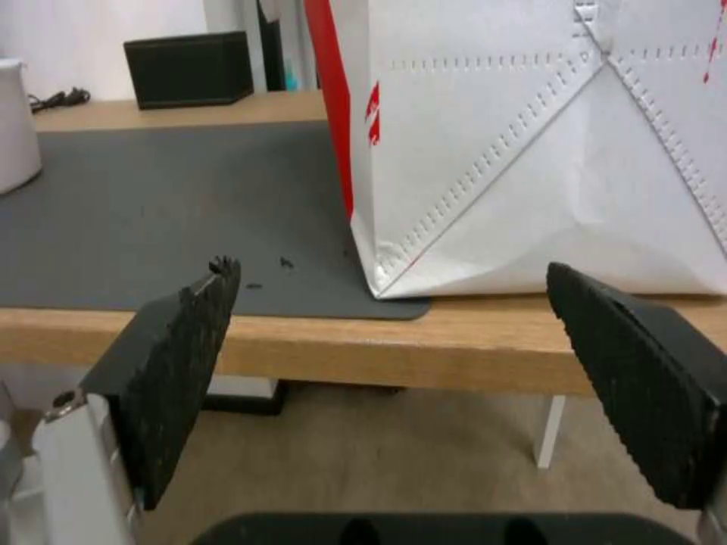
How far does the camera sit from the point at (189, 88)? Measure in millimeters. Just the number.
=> 721
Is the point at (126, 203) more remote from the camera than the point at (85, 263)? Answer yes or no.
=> yes
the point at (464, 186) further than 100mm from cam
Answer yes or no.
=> yes
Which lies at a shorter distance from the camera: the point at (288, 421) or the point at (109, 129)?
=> point at (109, 129)
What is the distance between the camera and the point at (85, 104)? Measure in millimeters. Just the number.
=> 860
